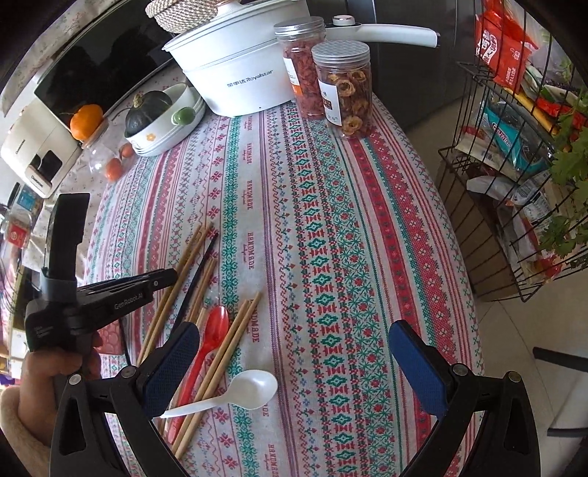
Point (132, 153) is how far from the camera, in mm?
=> about 373 millimetres
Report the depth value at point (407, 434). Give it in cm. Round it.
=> about 13 centimetres
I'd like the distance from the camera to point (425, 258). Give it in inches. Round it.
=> about 7 inches
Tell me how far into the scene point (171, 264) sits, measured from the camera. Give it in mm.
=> about 246 millimetres
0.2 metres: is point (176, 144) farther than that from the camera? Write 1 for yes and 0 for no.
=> 1
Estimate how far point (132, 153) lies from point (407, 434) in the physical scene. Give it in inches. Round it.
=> about 26 inches
